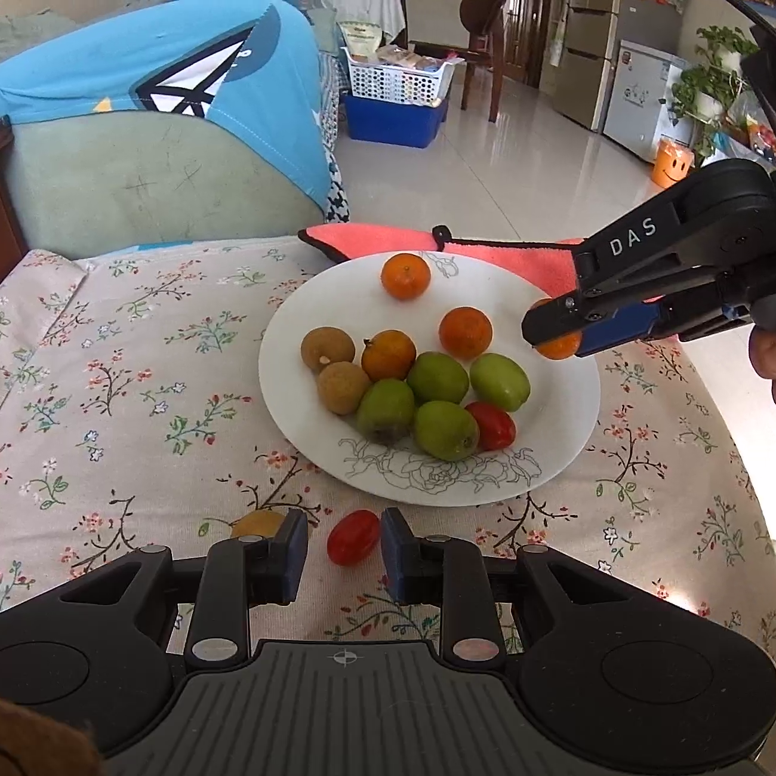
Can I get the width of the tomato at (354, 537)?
About 1.9 centimetres.

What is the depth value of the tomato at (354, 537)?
The depth is 18.2 centimetres.

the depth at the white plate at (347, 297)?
About 29.5 centimetres.

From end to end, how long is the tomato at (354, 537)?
Around 2.7 centimetres long.

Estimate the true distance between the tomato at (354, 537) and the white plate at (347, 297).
Straight line: 17.2 centimetres.

